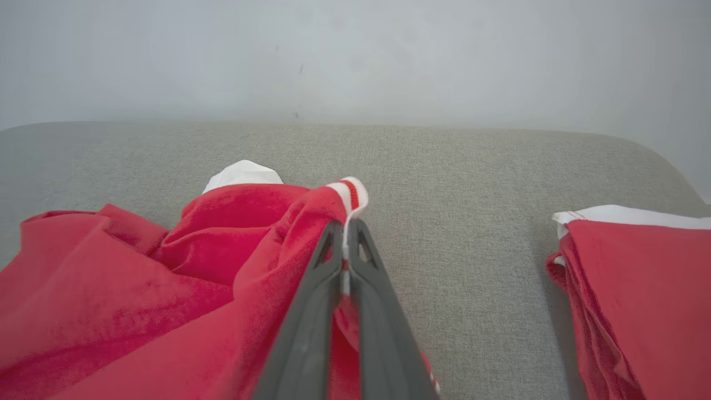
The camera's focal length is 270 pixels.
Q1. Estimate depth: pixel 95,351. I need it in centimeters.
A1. 15.0 cm

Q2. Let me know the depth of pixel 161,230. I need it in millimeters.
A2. 206 mm

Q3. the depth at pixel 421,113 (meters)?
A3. 0.478 m

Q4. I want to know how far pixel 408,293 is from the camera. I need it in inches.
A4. 7.9 in

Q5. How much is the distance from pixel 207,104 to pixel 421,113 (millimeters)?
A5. 408 mm

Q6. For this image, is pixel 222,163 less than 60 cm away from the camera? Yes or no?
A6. Yes

